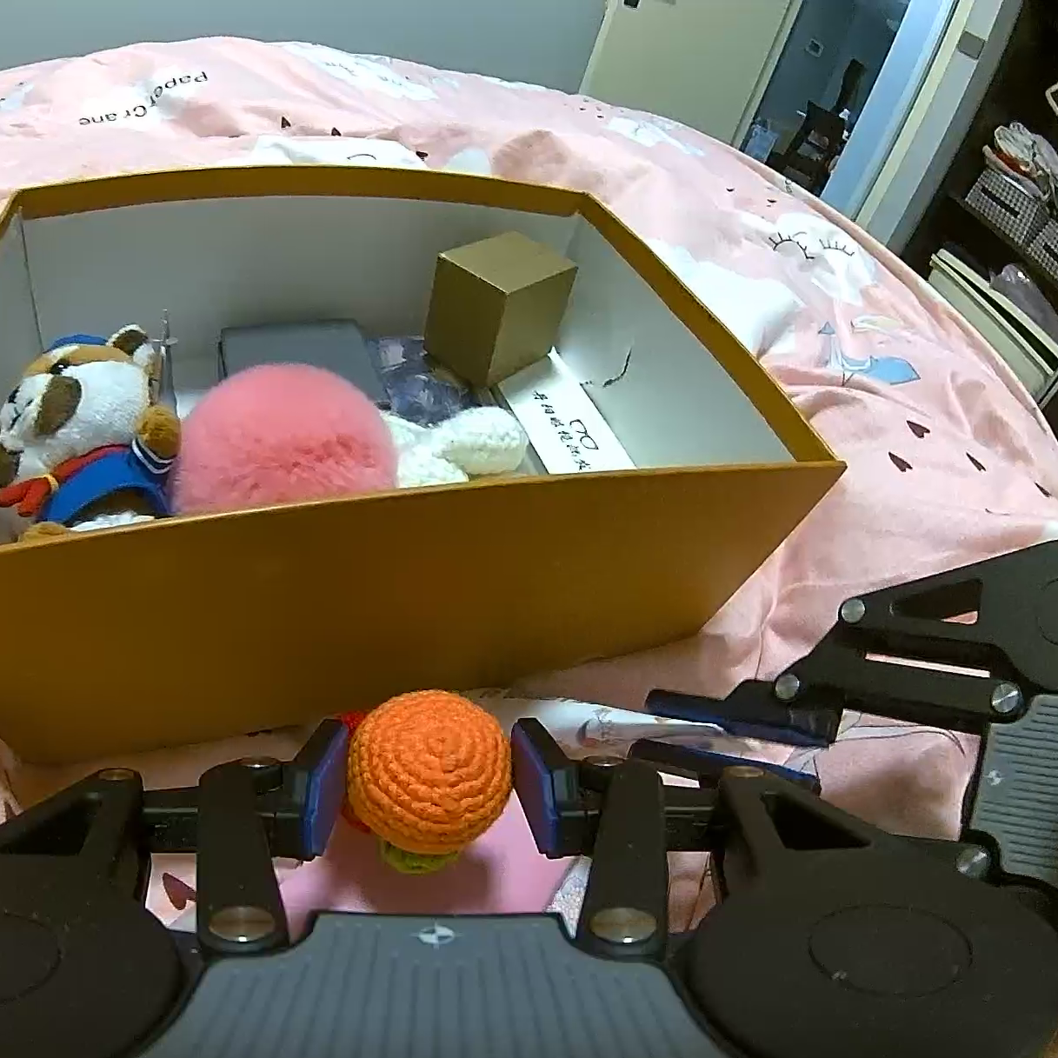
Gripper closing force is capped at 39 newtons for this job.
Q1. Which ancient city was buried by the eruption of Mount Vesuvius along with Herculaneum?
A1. Pompeii was buried by the eruption in 79 AD.

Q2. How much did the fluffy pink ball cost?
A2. Can't tell from the photo

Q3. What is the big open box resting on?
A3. A bed with pink patterned bedding

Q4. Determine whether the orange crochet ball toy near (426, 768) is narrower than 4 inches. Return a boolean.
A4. True

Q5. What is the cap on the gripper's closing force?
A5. 39 newtons

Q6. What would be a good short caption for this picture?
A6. Gripper holding a crocheted toy by a box

